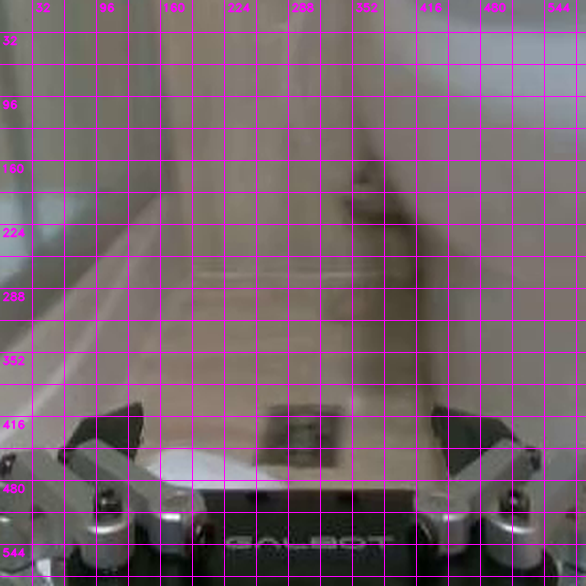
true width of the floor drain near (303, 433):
4.1 inches
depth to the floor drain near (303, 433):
31.4 inches
